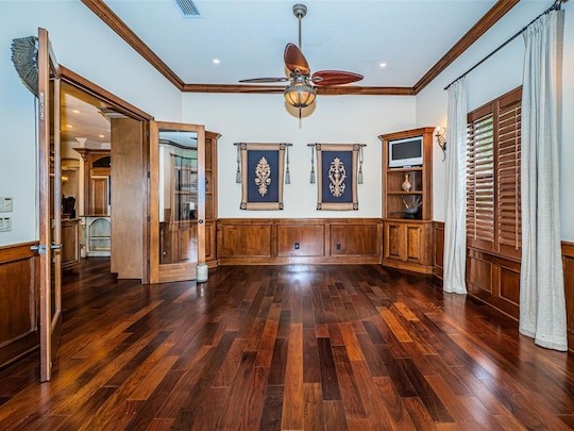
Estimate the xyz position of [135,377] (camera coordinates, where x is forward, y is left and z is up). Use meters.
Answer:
(2.29, 1.08, -1.16)

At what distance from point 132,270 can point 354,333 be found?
3854 millimetres

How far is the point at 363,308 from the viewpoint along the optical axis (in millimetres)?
3599

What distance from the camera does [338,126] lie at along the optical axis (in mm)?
6037

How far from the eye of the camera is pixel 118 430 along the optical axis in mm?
1766

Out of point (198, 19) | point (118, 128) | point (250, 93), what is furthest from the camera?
point (250, 93)

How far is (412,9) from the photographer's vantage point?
3405mm

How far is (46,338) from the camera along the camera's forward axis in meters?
2.26

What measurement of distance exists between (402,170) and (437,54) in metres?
1.93

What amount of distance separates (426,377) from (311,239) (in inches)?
158

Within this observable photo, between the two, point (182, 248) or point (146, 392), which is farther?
point (182, 248)

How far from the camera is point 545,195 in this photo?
8.22 feet

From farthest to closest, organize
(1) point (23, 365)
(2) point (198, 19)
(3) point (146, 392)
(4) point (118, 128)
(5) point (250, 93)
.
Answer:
(5) point (250, 93), (4) point (118, 128), (2) point (198, 19), (1) point (23, 365), (3) point (146, 392)

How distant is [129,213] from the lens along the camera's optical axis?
5.01 metres

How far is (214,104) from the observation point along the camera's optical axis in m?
6.08

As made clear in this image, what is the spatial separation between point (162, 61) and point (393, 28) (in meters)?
3.50

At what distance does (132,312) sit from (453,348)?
337cm

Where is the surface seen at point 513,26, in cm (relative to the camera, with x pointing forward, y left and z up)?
(313, -243, 203)

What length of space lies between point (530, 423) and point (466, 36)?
14.2ft

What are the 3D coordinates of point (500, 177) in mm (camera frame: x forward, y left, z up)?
(3303, -2404, 433)

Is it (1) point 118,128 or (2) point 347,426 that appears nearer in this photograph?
(2) point 347,426

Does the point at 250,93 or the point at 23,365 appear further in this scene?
the point at 250,93

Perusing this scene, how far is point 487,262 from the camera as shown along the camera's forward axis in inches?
140
